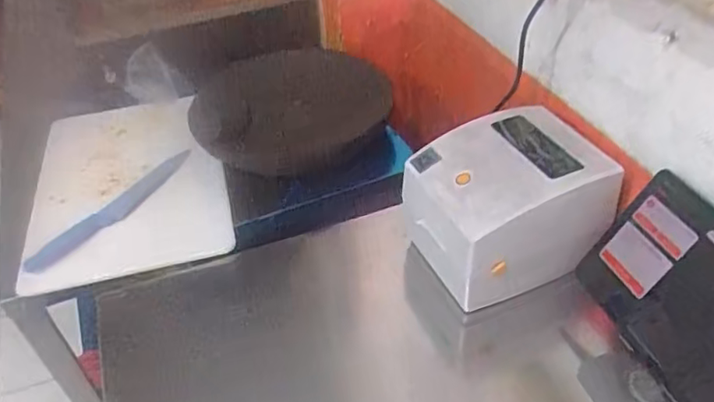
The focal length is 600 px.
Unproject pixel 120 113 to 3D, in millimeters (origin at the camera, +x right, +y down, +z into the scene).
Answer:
(-422, -156, 1070)

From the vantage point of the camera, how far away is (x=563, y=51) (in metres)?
0.781

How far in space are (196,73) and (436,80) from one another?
1.613 ft

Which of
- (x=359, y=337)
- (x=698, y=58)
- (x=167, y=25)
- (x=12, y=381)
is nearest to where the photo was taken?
(x=698, y=58)

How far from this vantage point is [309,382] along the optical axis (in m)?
0.808

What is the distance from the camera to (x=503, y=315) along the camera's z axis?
77.8 cm

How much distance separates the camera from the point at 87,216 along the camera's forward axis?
882 millimetres

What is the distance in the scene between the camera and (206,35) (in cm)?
126.1

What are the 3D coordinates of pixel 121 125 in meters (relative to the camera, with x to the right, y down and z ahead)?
(-0.410, -0.131, 1.046)

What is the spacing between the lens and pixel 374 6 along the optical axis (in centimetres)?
113.5

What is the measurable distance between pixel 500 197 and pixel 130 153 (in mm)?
654

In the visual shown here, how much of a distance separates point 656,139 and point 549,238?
159 mm

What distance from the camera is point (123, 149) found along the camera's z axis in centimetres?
103.4

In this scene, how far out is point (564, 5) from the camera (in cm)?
73.9

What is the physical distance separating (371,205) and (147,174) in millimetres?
359

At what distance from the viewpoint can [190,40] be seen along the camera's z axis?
1267mm

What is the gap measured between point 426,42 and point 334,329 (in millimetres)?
641

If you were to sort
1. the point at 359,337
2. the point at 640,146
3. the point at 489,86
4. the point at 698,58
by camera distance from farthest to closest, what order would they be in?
the point at 489,86 → the point at 359,337 → the point at 640,146 → the point at 698,58

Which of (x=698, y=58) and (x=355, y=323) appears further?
(x=355, y=323)

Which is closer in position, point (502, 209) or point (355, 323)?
point (502, 209)

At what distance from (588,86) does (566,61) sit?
46 mm

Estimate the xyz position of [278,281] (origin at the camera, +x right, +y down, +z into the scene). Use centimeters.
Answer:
(-10.8, 11.1, 82.4)
